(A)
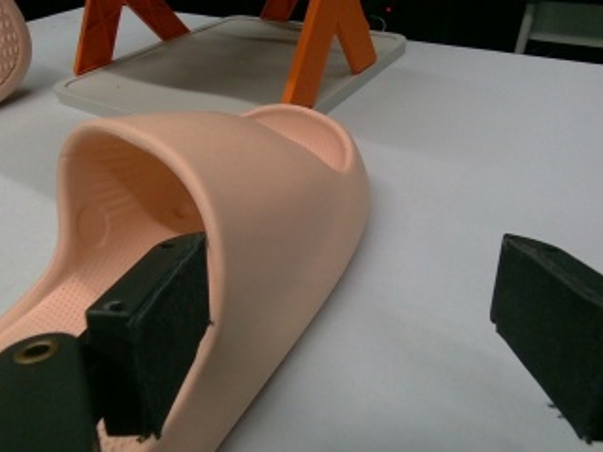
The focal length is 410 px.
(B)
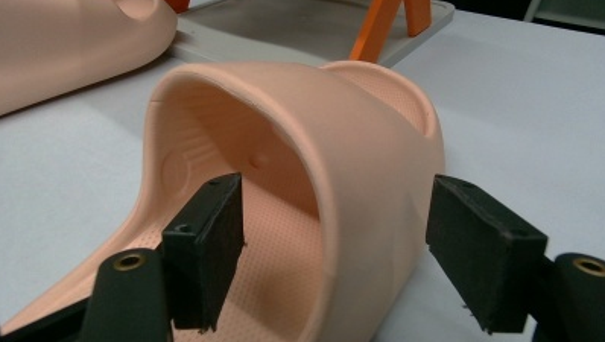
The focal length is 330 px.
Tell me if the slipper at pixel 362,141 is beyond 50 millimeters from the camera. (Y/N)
Y
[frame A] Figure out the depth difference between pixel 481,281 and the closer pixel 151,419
114 millimeters
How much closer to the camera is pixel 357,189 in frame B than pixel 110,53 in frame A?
307 millimeters
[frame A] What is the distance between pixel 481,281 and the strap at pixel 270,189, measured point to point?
108 millimeters
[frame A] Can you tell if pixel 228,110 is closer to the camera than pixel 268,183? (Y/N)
N
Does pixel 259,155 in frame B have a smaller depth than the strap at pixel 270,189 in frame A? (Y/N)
N
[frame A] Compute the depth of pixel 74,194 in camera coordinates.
158 millimeters
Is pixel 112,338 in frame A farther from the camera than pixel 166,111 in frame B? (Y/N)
N
